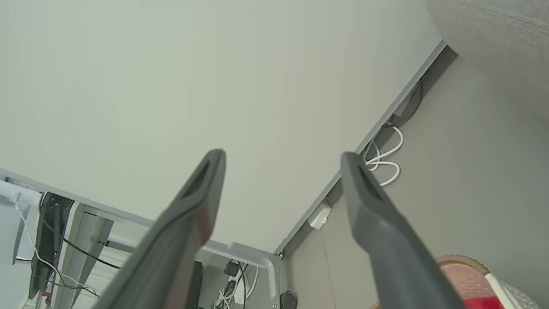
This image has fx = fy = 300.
- I want to know how far the spot at pixel (244, 273) is from the spot at pixel (429, 146). Measure in inches.
- 43.9 inches
- What's the depth to the spot at pixel (442, 118) (inches)?
- 27.6 inches
- whether the spot at pixel (64, 295) is farther from the viewer than the spot at pixel (115, 83)
(yes/no)
- yes
